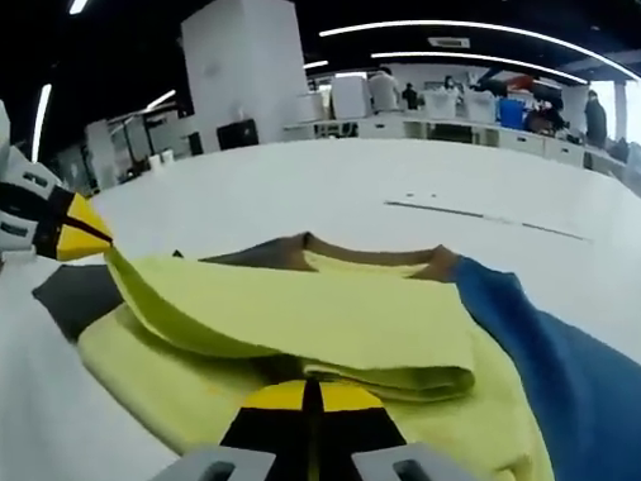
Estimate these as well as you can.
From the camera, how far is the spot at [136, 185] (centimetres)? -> 90 cm
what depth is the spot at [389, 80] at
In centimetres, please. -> 339 cm
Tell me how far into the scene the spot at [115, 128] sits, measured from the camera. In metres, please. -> 4.40 m
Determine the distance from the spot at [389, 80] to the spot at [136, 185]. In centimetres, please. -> 375 cm
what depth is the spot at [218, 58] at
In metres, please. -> 2.32 m
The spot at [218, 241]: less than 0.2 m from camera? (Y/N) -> N
